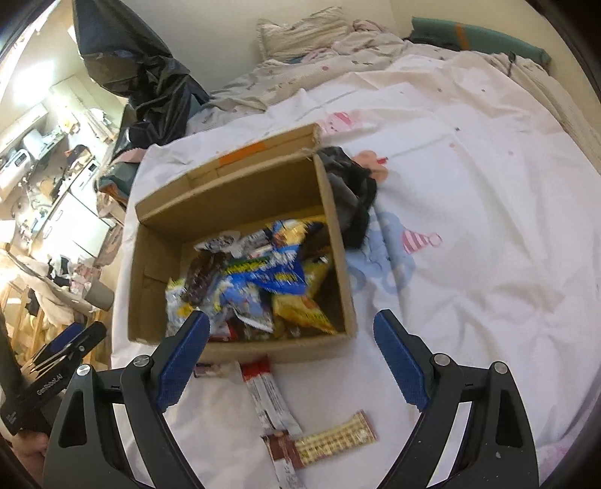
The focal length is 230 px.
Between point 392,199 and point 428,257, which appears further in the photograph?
point 392,199

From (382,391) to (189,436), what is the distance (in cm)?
26.5

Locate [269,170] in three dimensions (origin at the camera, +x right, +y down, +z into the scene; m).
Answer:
(-0.025, -0.088, 0.244)

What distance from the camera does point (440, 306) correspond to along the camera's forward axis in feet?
0.685

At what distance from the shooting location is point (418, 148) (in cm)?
32.4

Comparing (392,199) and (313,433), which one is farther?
(392,199)

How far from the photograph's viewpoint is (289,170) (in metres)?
0.246

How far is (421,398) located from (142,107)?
1.026 metres

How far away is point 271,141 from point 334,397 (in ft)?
1.333

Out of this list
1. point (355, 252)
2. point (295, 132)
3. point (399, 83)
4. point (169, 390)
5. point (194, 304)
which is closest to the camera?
point (169, 390)

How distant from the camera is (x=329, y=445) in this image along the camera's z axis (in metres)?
0.168

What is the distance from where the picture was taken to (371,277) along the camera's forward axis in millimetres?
269

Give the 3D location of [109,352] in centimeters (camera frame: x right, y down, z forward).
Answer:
(-124.3, 70.0, 110.4)

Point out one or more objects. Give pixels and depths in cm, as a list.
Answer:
- red-and-white bar (266,394): 22.3 cm
- black cloth (349,196): 29.0 cm
- open cardboard box (150,271): 30.6 cm
- gold checked bar (334,438): 17.2 cm

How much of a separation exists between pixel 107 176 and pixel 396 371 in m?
0.706

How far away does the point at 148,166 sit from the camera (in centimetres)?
54.1

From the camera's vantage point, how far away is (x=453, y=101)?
0.370 metres

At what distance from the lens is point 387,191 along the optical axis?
0.319m
